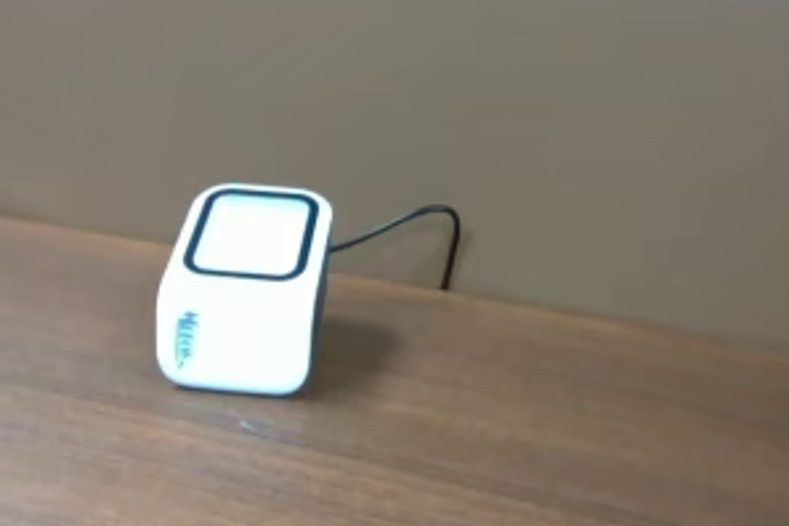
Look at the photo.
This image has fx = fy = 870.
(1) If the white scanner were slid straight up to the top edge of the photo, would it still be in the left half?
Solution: Yes.
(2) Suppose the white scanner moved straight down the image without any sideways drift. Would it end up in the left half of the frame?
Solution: Yes.
